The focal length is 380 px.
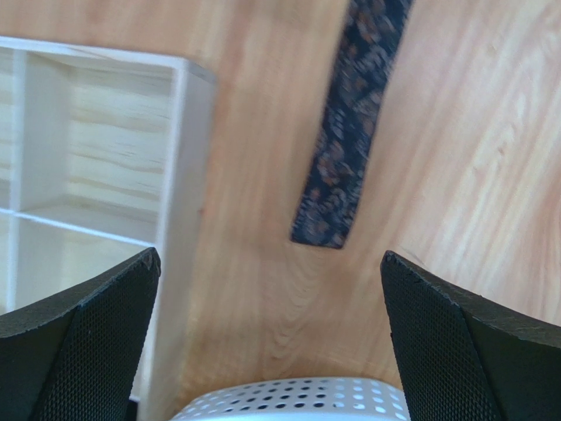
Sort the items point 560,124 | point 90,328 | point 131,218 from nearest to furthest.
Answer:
point 90,328
point 560,124
point 131,218

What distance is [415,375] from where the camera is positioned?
11.4 cm

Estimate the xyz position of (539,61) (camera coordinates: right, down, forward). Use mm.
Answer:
(152, -87, 225)

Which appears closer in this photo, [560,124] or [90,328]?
[90,328]

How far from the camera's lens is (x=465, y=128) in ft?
0.78

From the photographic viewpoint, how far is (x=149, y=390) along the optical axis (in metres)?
0.25

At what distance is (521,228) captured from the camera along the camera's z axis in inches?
9.37

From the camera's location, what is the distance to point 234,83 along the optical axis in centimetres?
26.2

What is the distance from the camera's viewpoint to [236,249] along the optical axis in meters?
0.28

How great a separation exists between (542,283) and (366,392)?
0.13 m

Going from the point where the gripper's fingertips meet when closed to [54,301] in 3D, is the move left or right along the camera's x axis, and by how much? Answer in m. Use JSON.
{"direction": "left", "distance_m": 0.052}

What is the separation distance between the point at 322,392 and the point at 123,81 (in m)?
0.26

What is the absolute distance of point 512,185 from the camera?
0.24 metres

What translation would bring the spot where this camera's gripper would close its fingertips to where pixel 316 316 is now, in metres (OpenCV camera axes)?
(0.030, 0.055, 0.122)

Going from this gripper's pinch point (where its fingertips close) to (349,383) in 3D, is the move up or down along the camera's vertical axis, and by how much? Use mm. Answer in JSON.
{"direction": "down", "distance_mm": 93}

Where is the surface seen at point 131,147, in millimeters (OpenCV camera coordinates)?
(-111, -47, 280)

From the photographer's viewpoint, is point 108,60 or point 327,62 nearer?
point 108,60

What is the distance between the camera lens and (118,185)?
0.938 ft

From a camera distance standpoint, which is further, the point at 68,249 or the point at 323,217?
the point at 68,249

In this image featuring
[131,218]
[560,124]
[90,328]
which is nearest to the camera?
[90,328]

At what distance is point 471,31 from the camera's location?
23.0 centimetres

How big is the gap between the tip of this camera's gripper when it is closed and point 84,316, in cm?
7.4

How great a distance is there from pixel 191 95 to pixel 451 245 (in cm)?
19.0

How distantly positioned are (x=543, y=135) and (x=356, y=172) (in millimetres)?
112

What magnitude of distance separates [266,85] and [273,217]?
9.1 cm

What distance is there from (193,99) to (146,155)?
0.231ft

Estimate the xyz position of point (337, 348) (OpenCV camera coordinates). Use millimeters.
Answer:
(41, 99, 271)
